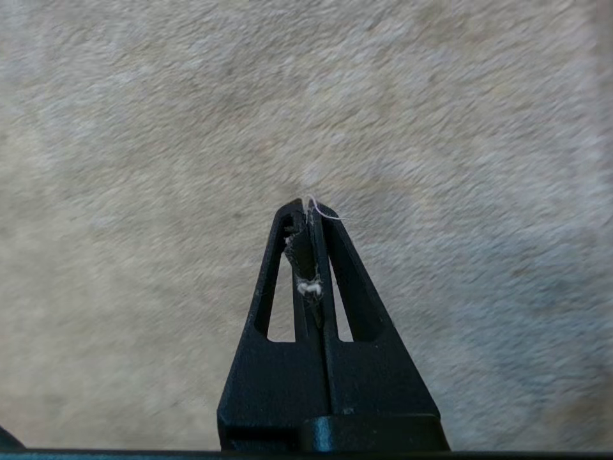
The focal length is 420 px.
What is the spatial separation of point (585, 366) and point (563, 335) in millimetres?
24

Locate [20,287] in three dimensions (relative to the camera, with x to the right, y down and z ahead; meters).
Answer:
(-0.296, 0.060, 0.404)

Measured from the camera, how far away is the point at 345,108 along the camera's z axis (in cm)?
25.6

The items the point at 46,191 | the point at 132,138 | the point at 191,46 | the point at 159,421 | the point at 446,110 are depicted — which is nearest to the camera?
the point at 446,110

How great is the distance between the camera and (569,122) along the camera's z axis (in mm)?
228

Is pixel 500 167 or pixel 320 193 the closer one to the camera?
pixel 500 167

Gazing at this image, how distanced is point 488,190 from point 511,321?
0.083 m

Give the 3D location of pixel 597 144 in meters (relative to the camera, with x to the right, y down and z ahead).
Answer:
(0.149, -0.044, 0.228)

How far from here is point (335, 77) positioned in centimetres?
25.2

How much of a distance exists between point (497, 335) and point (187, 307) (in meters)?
0.231

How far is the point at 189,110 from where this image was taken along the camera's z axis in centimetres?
28.6

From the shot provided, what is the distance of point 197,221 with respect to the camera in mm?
313

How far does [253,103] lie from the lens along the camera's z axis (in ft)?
0.892

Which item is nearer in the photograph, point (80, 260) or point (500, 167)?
point (500, 167)

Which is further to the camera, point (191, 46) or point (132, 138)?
point (132, 138)

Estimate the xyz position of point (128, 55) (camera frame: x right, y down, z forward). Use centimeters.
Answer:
(-12.7, -12.4, 28.7)

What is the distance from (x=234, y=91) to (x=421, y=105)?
0.118 m

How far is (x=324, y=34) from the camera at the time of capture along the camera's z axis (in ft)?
0.810

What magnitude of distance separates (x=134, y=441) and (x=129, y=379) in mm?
80

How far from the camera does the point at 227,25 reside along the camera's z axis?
26.1cm

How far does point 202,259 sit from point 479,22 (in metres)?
0.236

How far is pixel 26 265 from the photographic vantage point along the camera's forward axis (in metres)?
0.389

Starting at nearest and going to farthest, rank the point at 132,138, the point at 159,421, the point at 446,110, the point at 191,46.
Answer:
1. the point at 446,110
2. the point at 191,46
3. the point at 132,138
4. the point at 159,421
